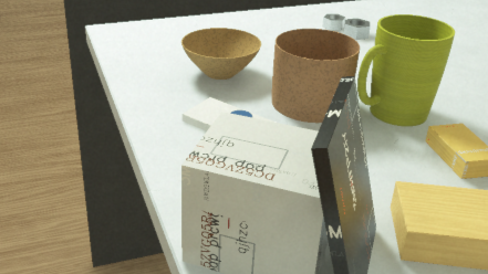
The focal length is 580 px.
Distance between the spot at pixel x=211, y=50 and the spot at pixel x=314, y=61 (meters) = 0.205 metres
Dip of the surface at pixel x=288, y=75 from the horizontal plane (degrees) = 89 degrees
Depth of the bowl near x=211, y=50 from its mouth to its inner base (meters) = 0.042 metres
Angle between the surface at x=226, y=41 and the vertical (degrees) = 34 degrees
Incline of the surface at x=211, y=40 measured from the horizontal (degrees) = 57 degrees
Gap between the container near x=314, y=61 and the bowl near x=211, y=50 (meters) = 0.035 metres
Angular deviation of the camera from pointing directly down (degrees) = 58 degrees
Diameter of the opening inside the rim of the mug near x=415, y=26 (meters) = 0.077 metres
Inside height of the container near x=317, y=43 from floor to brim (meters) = 0.072 metres
